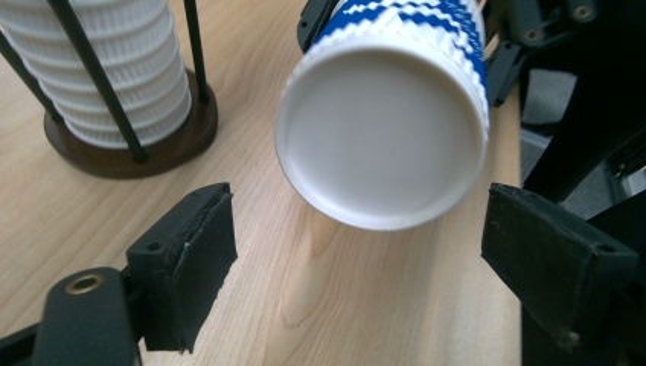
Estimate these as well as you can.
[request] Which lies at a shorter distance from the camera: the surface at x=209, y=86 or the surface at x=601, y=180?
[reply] The surface at x=209, y=86.
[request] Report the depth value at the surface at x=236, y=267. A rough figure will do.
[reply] 19 centimetres.
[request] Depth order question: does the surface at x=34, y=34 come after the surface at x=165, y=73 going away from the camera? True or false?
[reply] False.
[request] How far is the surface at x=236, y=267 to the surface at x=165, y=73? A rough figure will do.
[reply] 12 centimetres.
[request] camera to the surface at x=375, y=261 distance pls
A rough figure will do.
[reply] 20 centimetres.
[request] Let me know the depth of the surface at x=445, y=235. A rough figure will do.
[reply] 22 centimetres.
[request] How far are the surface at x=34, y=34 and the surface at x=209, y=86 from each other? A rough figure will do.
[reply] 11 centimetres.
